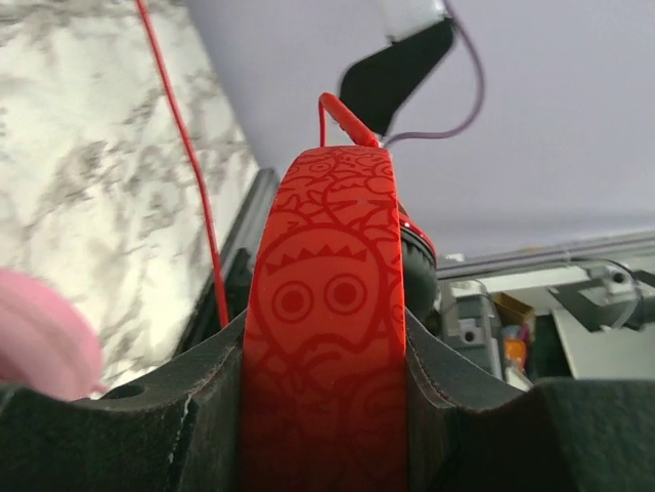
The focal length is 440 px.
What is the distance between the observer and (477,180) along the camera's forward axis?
78.2 centimetres

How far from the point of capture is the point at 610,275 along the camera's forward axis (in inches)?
32.42

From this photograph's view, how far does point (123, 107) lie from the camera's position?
47.7 centimetres

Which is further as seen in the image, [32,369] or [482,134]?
[482,134]

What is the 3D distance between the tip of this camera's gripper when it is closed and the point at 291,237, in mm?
48

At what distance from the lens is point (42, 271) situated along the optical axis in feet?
1.17

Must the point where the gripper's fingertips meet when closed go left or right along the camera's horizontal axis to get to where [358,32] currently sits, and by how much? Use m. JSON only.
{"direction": "right", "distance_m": 0.046}

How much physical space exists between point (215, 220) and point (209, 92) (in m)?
0.20

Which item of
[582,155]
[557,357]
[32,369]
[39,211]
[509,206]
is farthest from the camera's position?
[557,357]

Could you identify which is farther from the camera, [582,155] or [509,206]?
[509,206]

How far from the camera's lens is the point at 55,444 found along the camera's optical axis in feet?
0.14

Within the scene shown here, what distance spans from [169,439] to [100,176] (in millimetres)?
424

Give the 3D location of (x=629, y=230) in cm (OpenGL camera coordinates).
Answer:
(56.9, 3.0, -79.9)

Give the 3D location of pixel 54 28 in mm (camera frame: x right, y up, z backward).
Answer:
(-243, 194, -407)

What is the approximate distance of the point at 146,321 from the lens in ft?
1.51

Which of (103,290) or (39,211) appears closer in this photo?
(39,211)

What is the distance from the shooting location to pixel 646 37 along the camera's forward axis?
0.59m

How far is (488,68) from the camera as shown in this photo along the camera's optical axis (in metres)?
0.65

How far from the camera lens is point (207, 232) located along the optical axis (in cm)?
59.6

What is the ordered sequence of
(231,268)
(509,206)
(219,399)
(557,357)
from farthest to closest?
1. (557,357)
2. (509,206)
3. (231,268)
4. (219,399)

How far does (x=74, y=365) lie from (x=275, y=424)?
204mm

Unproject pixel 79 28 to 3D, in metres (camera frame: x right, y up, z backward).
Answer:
(-0.237, 0.208, -0.436)

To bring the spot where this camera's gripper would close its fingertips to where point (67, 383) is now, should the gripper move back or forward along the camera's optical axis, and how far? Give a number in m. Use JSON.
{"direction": "forward", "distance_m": 0.098}

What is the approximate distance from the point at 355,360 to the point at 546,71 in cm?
69.0

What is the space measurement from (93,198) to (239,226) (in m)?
0.29

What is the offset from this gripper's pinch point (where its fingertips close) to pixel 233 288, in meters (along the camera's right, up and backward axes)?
(-0.127, -0.038, -0.463)

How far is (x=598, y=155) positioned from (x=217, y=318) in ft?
2.14
